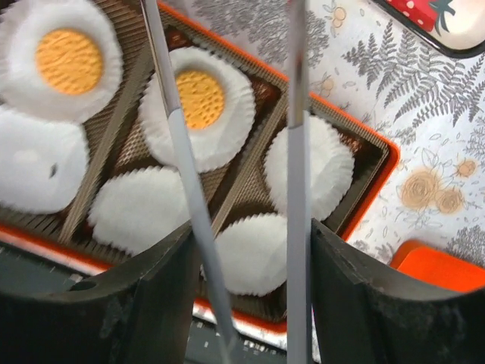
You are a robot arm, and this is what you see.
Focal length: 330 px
Query: Could you say whether the strawberry-print tray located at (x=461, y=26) or the orange-yellow cookie located at (x=69, y=53) is closer to the end effector tips? Return JSON.
Result: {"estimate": "orange-yellow cookie"}
